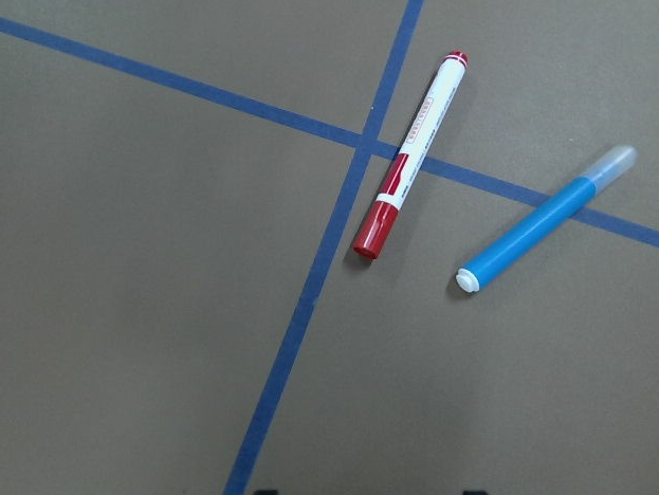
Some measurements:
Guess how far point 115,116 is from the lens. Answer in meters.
0.300 m.
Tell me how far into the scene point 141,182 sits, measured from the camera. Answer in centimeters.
28.8 cm.
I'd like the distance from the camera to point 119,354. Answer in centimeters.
26.0 cm.
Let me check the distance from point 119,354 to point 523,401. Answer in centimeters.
21.6 cm.
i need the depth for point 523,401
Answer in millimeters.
259 mm.
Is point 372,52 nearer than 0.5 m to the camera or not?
Yes.
